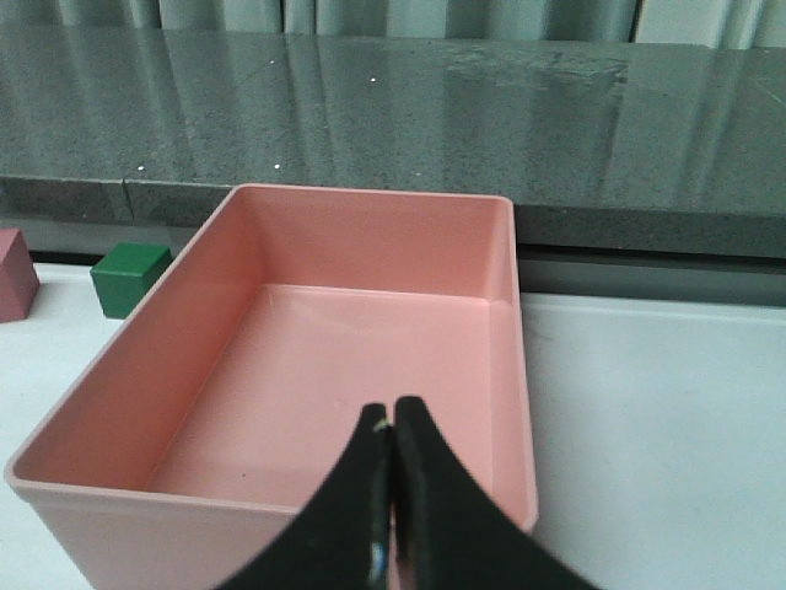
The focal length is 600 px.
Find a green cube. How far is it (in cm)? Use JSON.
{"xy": [127, 273], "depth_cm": 51.0}
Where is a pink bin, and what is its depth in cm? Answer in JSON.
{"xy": [312, 304], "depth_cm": 54.5}
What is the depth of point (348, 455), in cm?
9.1
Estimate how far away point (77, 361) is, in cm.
49.2
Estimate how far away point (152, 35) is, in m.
1.021
